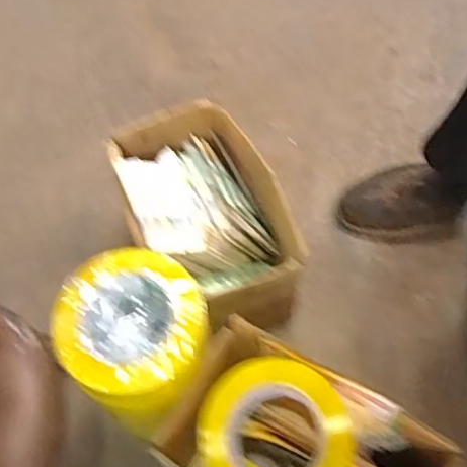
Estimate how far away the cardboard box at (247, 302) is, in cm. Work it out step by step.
Endpoints: (172, 108), (269, 330)
Real size: about 32.2 cm
Size in pixels = sqrt((269 - 172)^2 + (330 - 108)^2) = 242 px
Focal length: about 570 px
Depth = focal length * real size / size in pixels = 570 * 32.2 / 242 = 75.8 cm
